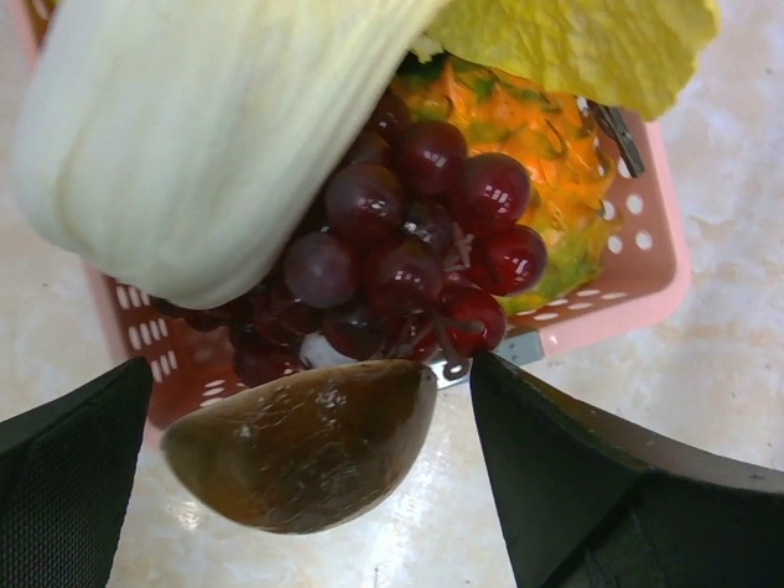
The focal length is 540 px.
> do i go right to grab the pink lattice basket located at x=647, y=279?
yes
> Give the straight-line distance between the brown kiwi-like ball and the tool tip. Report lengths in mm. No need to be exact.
around 30 mm
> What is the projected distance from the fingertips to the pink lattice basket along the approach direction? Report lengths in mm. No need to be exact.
around 57 mm
